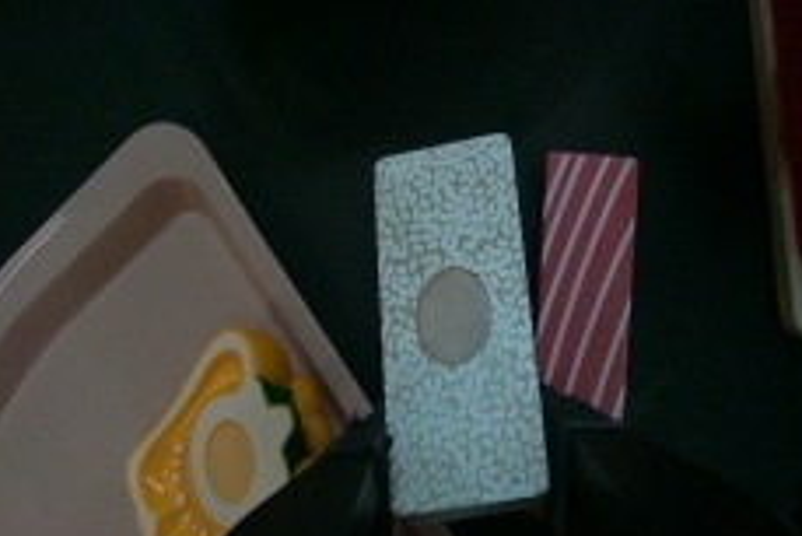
* **nearest pick (the pink plate near (x=138, y=278), the red-and-white striped salmon slice near (x=590, y=264)):** red-and-white striped salmon slice
* **the flat speckled white rice block near (x=460, y=324) grasp width (cm):** 3.3
* **point-to-point distance the flat speckled white rice block near (x=460, y=324)–the pink plate near (x=138, y=278) (cm):** 11.2
* **depth to the flat speckled white rice block near (x=460, y=324) (cm):** 12.7
